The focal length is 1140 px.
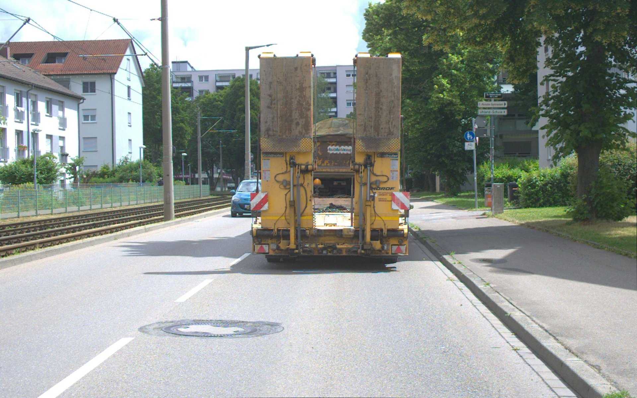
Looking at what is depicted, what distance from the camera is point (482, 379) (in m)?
8.62

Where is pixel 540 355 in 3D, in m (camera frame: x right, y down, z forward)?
(1.96, 1.39, 9.93)

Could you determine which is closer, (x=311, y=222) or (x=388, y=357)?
(x=388, y=357)

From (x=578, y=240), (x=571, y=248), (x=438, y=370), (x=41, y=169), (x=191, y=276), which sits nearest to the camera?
(x=438, y=370)

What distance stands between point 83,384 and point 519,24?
23322 millimetres

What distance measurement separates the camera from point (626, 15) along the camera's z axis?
24.1 m

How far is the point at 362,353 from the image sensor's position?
9.93 m

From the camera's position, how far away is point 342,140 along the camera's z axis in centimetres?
2887

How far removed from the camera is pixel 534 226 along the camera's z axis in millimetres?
29816

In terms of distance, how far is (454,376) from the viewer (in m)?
8.70

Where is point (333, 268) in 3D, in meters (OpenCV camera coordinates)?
(0.29, 1.21, 18.91)

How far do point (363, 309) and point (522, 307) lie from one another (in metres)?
1.84

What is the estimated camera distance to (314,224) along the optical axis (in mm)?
17865

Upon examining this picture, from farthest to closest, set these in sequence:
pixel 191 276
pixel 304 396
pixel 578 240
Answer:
pixel 578 240 → pixel 191 276 → pixel 304 396

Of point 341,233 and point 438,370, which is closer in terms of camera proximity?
point 438,370

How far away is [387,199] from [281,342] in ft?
25.0

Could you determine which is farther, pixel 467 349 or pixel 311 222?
pixel 311 222

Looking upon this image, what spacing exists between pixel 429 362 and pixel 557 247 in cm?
1288

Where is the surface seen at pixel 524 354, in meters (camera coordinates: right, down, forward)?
(1.82, 1.39, 9.92)

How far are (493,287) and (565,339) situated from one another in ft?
15.4

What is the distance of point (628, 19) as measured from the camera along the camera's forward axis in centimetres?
2422

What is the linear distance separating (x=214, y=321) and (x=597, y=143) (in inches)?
674

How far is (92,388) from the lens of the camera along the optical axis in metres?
8.11
